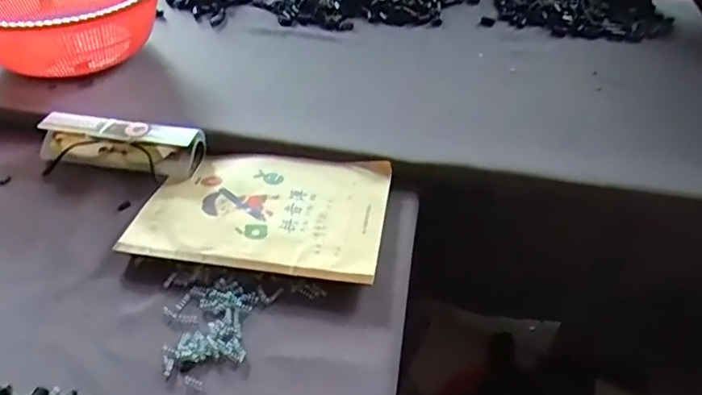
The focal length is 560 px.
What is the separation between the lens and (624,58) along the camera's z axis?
28.17 inches

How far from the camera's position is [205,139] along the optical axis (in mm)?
552

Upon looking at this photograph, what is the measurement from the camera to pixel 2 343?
39.9cm

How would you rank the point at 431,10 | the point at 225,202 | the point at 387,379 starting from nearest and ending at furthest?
the point at 387,379, the point at 225,202, the point at 431,10

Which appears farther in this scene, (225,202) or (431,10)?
(431,10)

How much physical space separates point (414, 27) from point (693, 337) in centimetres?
51.0

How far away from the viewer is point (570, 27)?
0.764 meters

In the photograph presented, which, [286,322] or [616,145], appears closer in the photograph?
[286,322]

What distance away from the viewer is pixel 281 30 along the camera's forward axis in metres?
0.742

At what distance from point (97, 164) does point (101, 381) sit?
0.801 feet

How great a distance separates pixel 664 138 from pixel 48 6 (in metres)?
0.879

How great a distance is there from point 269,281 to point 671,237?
38.5 centimetres

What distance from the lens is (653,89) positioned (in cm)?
71.4

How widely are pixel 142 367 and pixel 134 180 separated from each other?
20.5 centimetres

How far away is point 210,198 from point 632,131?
0.586 m

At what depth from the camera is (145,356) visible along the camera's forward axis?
1.295 feet

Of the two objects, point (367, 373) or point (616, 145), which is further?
point (616, 145)

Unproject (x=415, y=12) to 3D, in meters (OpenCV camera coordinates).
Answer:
(0.090, -0.257, 0.781)

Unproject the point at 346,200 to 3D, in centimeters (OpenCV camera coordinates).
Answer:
(-0.4, 0.3, 50.3)

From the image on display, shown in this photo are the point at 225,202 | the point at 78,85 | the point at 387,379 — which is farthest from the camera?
the point at 78,85

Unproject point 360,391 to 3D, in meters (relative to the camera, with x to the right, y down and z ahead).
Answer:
(0.006, 0.130, 0.377)

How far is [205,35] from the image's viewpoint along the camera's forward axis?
0.751m

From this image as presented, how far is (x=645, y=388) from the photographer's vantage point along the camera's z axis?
0.775 meters
